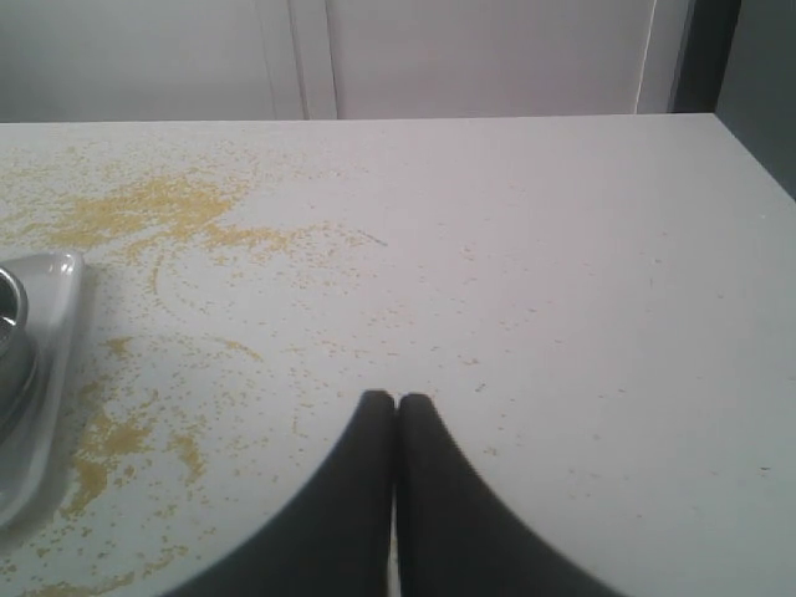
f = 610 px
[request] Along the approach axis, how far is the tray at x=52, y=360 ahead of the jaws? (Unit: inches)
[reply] 9.9 inches
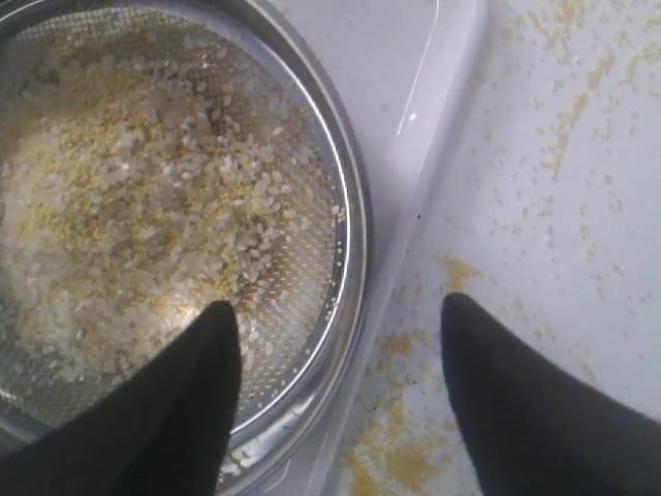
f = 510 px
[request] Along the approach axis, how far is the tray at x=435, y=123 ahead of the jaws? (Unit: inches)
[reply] 4.6 inches
